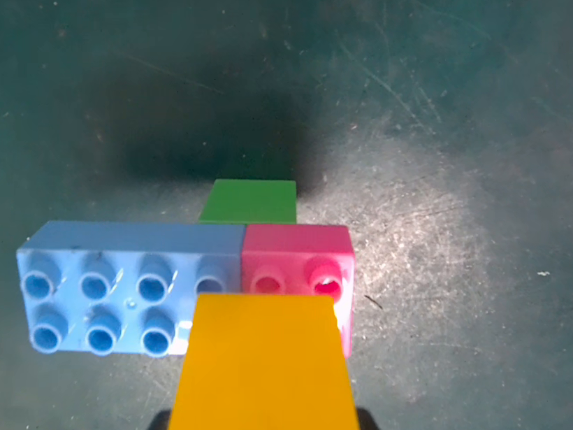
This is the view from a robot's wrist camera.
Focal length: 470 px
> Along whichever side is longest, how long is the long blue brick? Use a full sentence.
The object referred to as the long blue brick is roughly 0.062 m long.
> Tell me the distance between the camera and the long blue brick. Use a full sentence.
The camera is separated from the long blue brick by 0.134 m.
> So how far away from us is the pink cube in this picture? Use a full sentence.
From the lens, the pink cube is about 0.130 m away.
